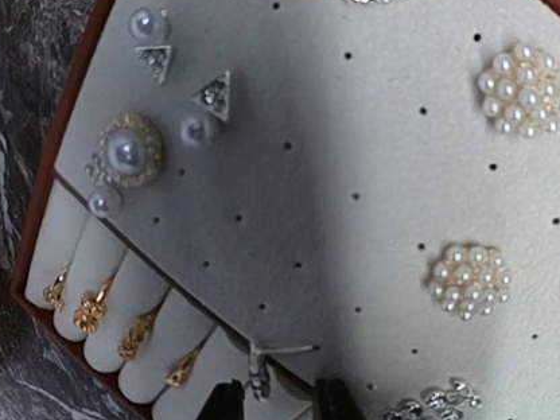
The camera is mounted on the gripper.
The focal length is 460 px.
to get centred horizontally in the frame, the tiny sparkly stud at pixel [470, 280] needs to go left.
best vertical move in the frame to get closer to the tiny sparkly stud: up
